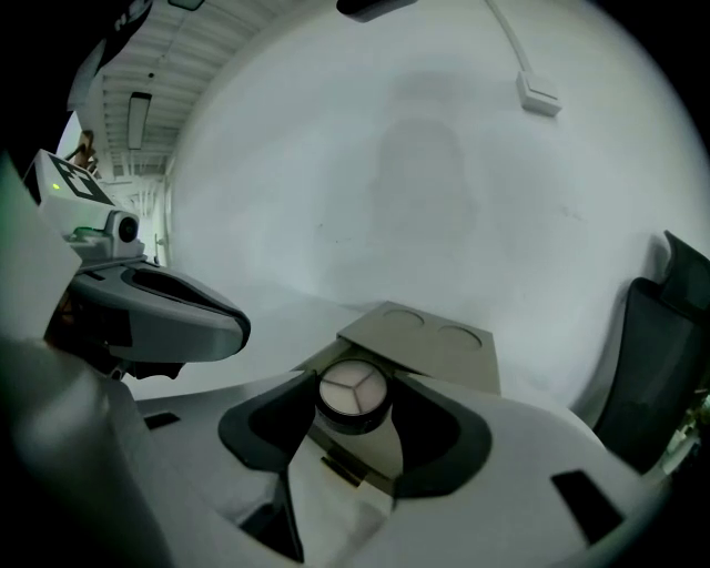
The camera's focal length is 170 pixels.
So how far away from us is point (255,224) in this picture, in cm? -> 56.7 centimetres, roughly.
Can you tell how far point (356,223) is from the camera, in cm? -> I'd estimate 39.1 centimetres.
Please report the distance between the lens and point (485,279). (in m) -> 0.289 metres.
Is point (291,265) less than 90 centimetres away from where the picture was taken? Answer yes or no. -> yes
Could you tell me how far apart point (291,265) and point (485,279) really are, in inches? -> About 20.9 inches, straight-line.
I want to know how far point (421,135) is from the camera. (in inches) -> Close to 10.7 inches.
